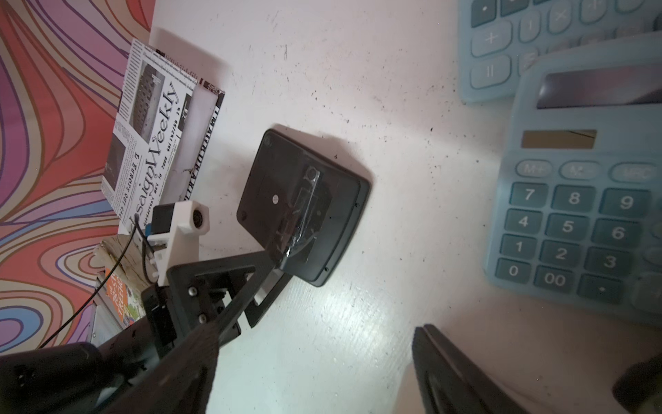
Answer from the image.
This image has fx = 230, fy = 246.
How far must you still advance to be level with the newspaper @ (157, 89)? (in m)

0.288

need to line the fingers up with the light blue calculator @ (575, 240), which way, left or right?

right

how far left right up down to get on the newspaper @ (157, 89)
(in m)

0.227 left, then 0.080 up

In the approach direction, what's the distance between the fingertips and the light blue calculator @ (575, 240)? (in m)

0.061

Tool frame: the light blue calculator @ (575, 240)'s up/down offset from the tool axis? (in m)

0.004 up

